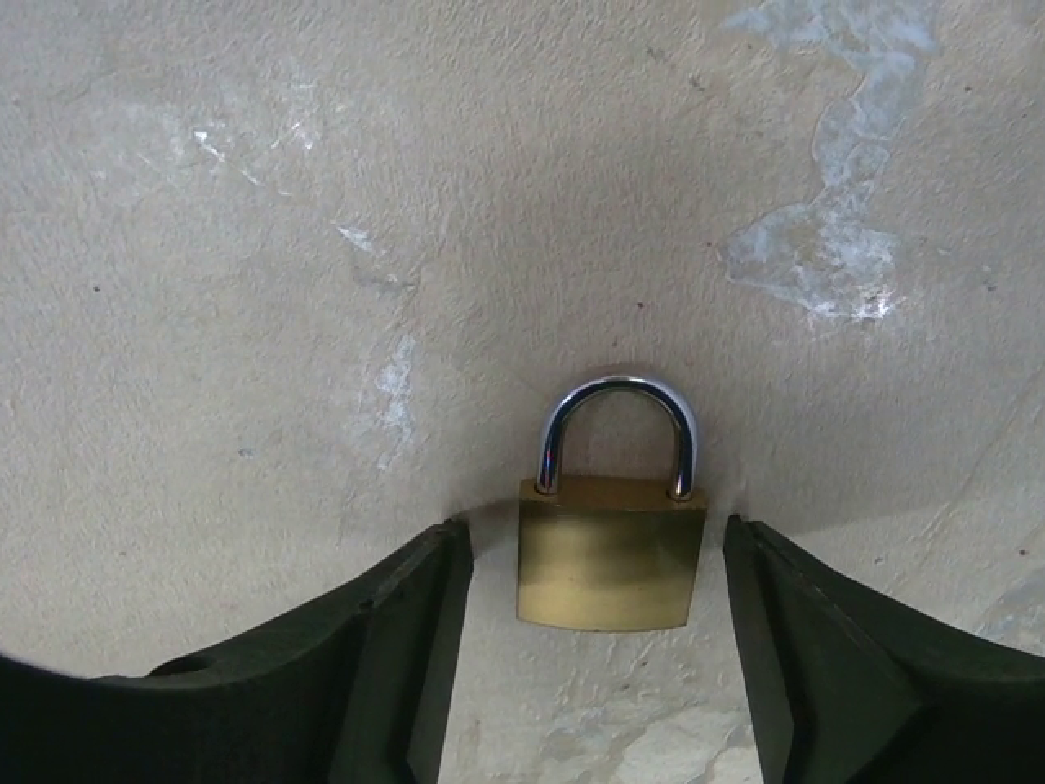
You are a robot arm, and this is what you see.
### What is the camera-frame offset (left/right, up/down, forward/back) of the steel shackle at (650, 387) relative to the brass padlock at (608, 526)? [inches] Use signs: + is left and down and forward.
(-0.3, -1.1, -0.2)

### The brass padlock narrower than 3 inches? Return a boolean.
True

